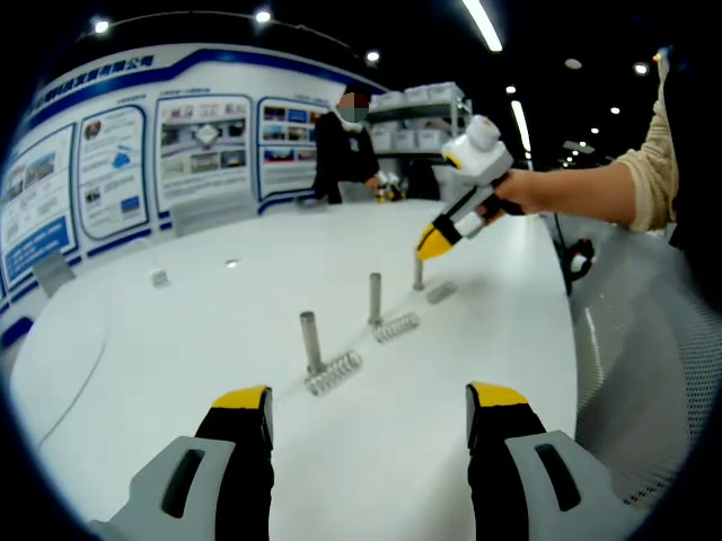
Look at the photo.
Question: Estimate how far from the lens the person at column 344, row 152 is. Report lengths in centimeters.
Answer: 132.4

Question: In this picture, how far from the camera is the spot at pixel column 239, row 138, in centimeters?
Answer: 171.8

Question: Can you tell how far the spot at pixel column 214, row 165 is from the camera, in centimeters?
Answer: 163.6

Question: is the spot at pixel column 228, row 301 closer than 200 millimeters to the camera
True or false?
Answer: False

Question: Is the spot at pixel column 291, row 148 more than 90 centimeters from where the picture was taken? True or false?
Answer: True

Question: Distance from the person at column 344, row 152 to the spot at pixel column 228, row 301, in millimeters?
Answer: 1298

